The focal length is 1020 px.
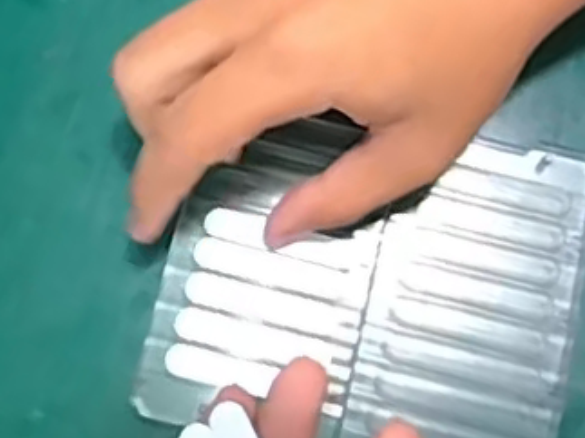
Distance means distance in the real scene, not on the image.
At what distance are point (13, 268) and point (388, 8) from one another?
161mm

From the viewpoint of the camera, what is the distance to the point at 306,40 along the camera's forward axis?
277 millimetres

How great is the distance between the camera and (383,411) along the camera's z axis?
339 millimetres

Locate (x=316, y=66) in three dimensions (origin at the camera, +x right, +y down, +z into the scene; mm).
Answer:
(6, -42, 279)

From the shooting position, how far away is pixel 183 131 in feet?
0.960

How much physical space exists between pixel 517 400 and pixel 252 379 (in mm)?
86

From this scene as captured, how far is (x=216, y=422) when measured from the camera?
28.6 cm

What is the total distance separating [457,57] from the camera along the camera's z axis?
11.43 inches

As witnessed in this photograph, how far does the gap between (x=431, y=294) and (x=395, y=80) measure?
8.9 centimetres

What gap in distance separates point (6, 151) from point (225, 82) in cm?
11.5

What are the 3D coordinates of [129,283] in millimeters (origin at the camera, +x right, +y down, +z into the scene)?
(-56, 22, 355)

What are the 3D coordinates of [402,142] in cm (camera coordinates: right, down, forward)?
(3.3, -2.3, 30.5)

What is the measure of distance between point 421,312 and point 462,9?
4.24 inches

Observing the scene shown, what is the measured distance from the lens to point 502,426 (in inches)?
13.34

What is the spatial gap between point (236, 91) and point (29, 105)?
0.372ft

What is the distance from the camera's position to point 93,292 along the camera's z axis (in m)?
0.353

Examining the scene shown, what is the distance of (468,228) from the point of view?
0.351 m

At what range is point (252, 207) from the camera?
34.6cm
